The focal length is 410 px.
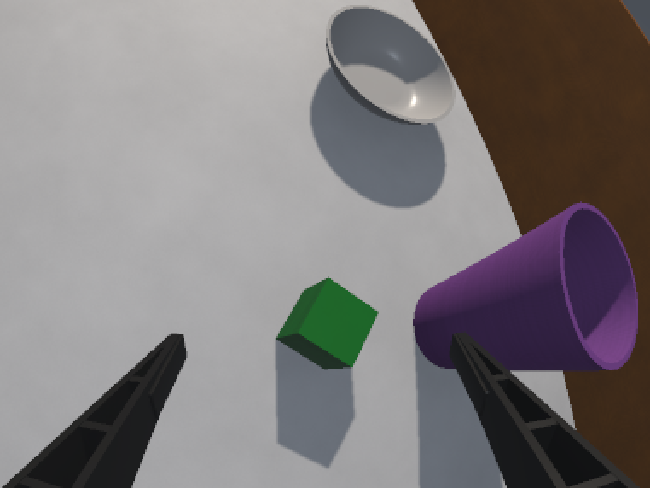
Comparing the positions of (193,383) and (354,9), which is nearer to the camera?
(193,383)

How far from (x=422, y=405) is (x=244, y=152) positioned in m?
0.182

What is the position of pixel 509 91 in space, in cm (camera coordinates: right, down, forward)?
(31.0, -25.1, 60.9)

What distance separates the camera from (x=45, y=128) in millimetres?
181

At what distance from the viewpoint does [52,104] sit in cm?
18.6

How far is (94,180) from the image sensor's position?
18.7 centimetres

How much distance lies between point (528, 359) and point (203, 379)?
0.151 meters

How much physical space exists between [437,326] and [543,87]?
520mm

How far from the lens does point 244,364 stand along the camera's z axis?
195 millimetres

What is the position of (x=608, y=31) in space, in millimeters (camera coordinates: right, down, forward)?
(403, -290, 429)

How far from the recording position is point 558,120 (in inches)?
21.35

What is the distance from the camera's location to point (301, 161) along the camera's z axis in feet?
0.804

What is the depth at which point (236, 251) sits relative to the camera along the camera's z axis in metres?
0.211

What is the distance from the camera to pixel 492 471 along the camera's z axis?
0.238m

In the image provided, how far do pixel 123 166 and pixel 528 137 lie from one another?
609mm

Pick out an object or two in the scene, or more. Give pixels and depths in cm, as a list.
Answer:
- bowl (389, 65): 30.4 cm
- block (328, 325): 18.7 cm
- cup (536, 302): 15.3 cm
